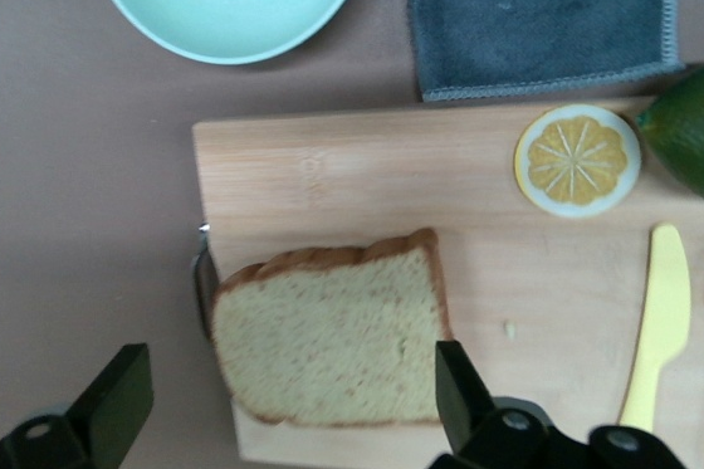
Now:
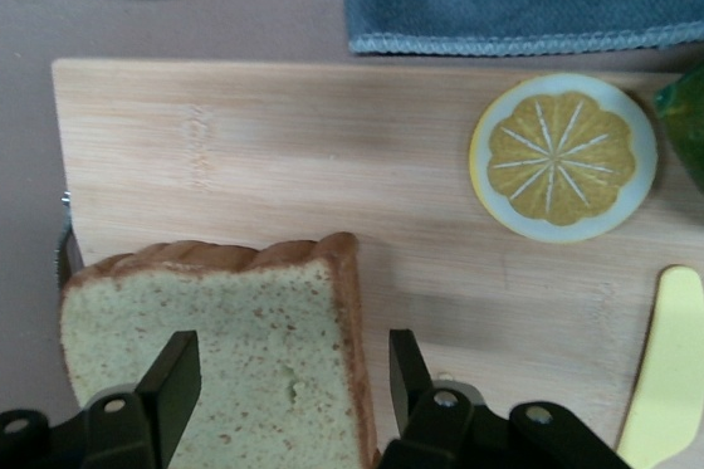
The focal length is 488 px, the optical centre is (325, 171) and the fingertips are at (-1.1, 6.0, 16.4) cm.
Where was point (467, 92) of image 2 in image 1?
[509, 121]
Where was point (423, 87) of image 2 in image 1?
[478, 121]
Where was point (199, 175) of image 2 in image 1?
[314, 198]
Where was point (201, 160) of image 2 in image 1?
[316, 187]
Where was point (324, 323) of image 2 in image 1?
[423, 293]
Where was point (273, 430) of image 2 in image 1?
[387, 380]
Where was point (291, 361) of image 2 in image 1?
[399, 325]
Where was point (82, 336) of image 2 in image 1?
[231, 329]
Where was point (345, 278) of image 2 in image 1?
[436, 259]
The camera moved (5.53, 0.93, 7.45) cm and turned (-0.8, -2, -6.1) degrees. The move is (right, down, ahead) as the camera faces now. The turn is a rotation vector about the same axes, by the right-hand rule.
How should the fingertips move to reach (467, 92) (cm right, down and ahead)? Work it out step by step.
In image 1: (509, 121)
Lens distortion: small
Corrected for the turn = (509, 121) rotated by (0.8, 2, 6.1) degrees = (534, 134)
Shift in x = 534 - 467 = 67 px
Pixels from centre = 534 - 325 = 209 px
Depth = (focal length * move right - pixels from centre * move ahead) / shift = (488 * 5.53 - 209 * 7.45) / 67 = (2698.64 - 1557.05) / 67 = 1141.59 / 67 = 17.0 cm
Right of the camera = (x - centre x) * depth / focal length = (467 - 325) * 17.0 / 488 = 4.9 cm
Down from the camera = (y - centre y) * depth / focal length = (92 - 171) * 17.0 / 488 = -2.8 cm
From the fingertips = (right, down, depth) - fingertips = (4.9, -2.8, 17.0) - (-1.1, 6.0, 16.4) = (6.0, -8.8, 0.6) cm
Is that point where the fingertips would close? no
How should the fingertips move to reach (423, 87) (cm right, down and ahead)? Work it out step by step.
In image 1: (478, 121)
Lens distortion: small
Corrected for the turn = (478, 121) rotated by (0.8, 2, 6.1) degrees = (502, 131)
Shift in x = 502 - 423 = 79 px
Pixels from centre = 502 - 325 = 177 px
Depth = (focal length * move right - pixels from centre * move ahead) / shift = (488 * 5.53 - 177 * 7.45) / 79 = (2698.64 - 1318.65) / 79 = 1379.99 / 79 = 17.5 cm
Right of the camera = (x - centre x) * depth / focal length = (423 - 325) * 17.5 / 488 = 3.5 cm
Down from the camera = (y - centre y) * depth / focal length = (87 - 171) * 17.5 / 488 = -3.0 cm
From the fingertips = (right, down, depth) - fingertips = (3.5, -3.0, 17.5) - (-1.1, 6.0, 16.4) = (4.6, -9.0, 1.1) cm
Is that point where the fingertips would close? no
